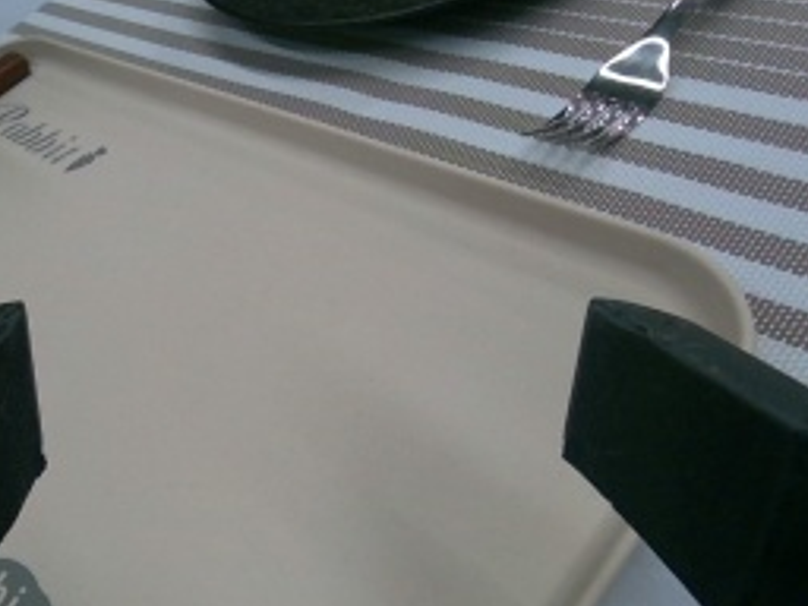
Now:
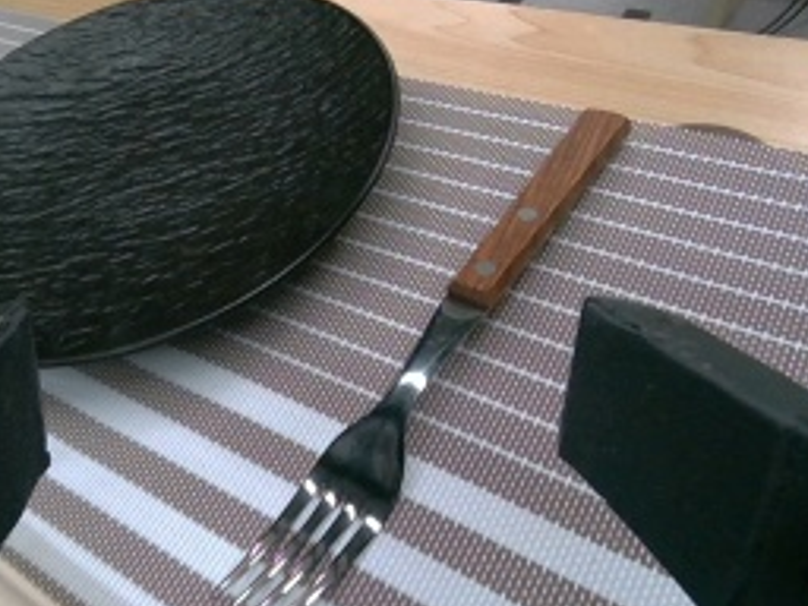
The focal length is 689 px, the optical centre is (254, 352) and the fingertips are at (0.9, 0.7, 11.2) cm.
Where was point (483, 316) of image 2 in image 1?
out of view
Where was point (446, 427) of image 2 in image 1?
[700, 57]
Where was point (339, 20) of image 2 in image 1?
out of view
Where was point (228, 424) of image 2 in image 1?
[507, 72]
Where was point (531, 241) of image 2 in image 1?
out of view
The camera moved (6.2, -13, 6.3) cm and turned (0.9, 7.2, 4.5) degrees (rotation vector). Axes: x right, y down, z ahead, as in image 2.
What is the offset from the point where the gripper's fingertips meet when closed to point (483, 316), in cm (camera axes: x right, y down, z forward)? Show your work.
In image 1: out of view, so can't triangulate
Depth by eye ≈ 20.5 cm
Right of the camera = (x − centre x) × depth ÷ focal length = (483 − 254) × 20.5 ÷ 689 = 6.8 cm
Down from the camera = (y − centre y) × depth ÷ focal length = (316 − 352) × 20.5 ÷ 689 = -1.1 cm
Offset = (right, down, depth) − fingertips = (6.8, -1.1, 20.5) − (0.9, 0.7, 11.2) = (5.9, -1.8, 9.3) cm
Between the fingers? no
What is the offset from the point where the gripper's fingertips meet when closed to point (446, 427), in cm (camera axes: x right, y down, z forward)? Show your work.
In image 1: (700, 57)
Lens distortion: small
Corrected for the turn = (700, 57) rotated by (-0.9, -7.2, -4.5) degrees = (562, 60)
Disparity in y = 60 − 427 = -367 px
Pixels from centre = 60 − 352 = -292 px
Depth = (focal length × move down − pixels from centre × move ahead) ÷ disparity = (689 × (-13) − (-292) × 6.3) ÷ (-367) = (-8957 − (-1839.6)) ÷ (-367) = -7117.4 ÷ (-367) = 19.4 cm
Right of the camera = (x − centre x) × depth ÷ focal length = (446 − 254) × 19.4 ÷ 689 = 5.4 cm
Down from the camera = (y − centre y) × depth ÷ focal length = (427 − 352) × 19.4 ÷ 689 = 2.1 cm
Offset = (right, down, depth) − fingertips = (5.4, 2.1, 19.4) − (0.9, 0.7, 11.2) = (4.5, 1.4, 8.2) cm
Between the fingers? no
